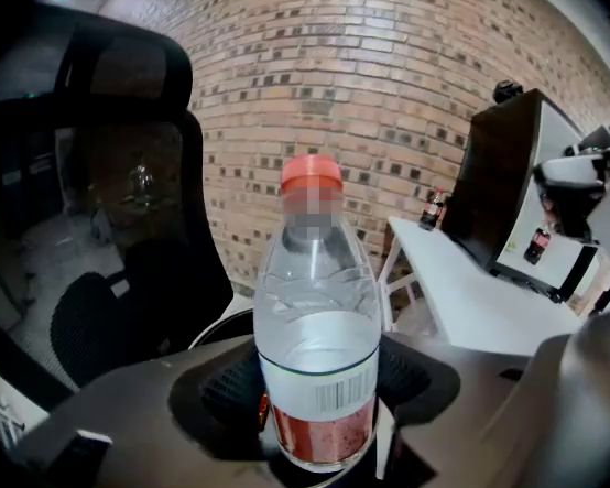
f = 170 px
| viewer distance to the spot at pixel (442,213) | 532 millimetres |
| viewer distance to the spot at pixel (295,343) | 59 millimetres |
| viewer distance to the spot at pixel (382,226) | 636 millimetres |
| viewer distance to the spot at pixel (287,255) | 70 millimetres |
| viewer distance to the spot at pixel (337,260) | 67 millimetres |
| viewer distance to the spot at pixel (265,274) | 74 millimetres |
